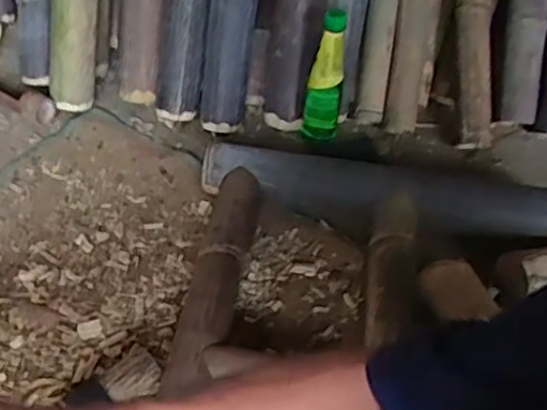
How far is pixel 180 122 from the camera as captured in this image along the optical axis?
1082mm

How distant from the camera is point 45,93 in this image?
3.552 feet

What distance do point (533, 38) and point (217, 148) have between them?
1.771 feet

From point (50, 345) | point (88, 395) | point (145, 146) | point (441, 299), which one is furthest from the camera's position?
point (145, 146)

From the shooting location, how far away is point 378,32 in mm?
1085

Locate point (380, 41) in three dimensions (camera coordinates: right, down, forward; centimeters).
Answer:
(16.1, -24.8, 108.7)

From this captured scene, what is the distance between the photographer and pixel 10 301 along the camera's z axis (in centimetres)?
81.7

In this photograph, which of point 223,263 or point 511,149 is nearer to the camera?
point 223,263

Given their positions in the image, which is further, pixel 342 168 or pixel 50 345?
pixel 342 168

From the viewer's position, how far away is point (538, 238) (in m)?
0.938

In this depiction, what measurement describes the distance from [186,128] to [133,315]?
0.372 m

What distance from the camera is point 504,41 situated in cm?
113.6

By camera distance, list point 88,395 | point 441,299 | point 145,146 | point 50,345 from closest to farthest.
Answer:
point 88,395 < point 50,345 < point 441,299 < point 145,146

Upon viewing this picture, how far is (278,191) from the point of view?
933 mm

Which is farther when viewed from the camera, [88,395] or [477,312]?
[477,312]

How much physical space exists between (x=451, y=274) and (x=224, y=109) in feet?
1.358

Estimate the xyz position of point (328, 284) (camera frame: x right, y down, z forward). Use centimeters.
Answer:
(6.9, 10.1, 87.5)

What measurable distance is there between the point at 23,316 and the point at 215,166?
0.321m

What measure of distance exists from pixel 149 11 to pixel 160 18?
19mm

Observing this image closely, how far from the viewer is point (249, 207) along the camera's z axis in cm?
90.0

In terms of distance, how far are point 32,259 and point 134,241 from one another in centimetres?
13.5

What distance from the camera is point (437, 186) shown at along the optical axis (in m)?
0.950

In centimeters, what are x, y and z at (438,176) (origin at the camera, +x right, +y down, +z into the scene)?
(23.0, -3.9, 99.2)
